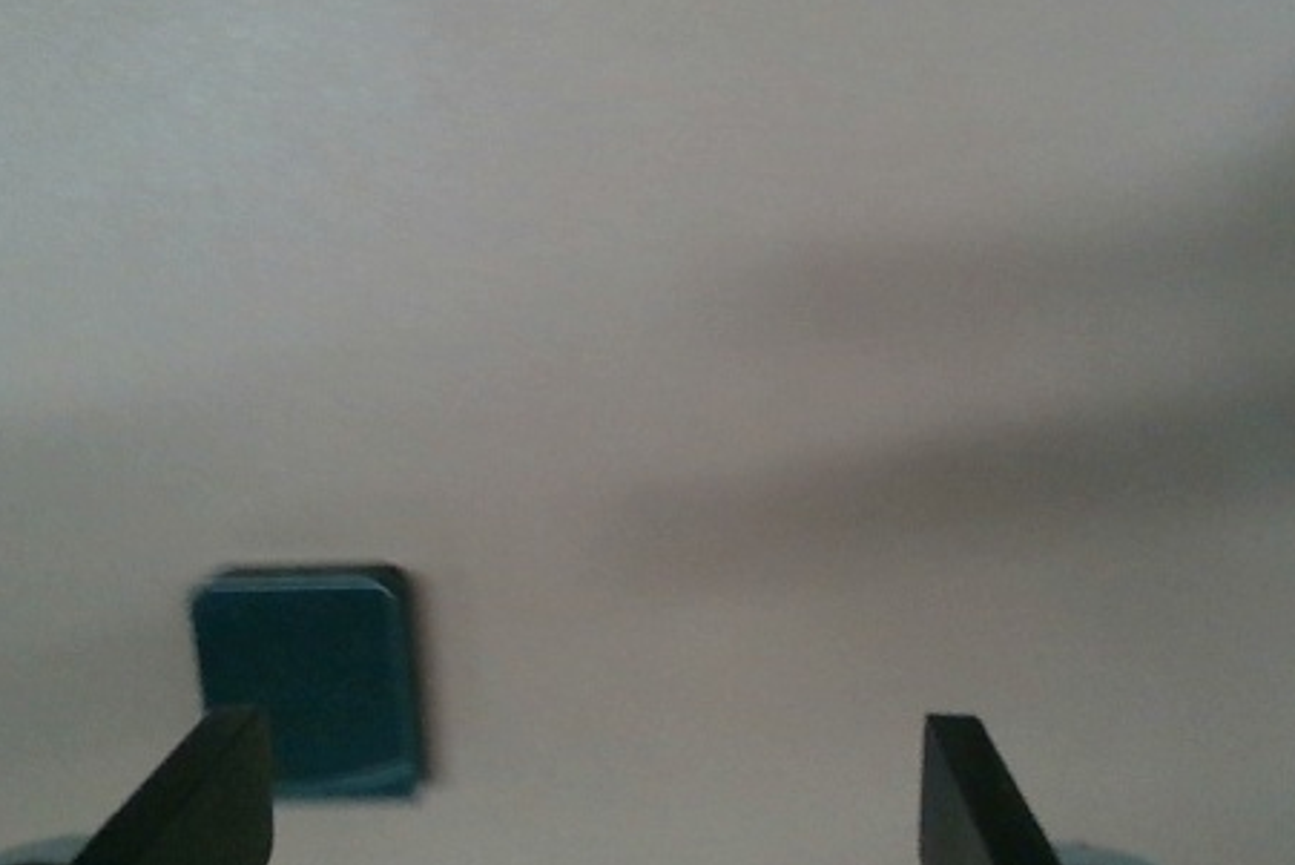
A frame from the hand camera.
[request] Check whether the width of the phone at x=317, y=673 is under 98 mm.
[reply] Yes
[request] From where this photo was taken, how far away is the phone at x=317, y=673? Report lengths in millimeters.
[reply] 379 mm
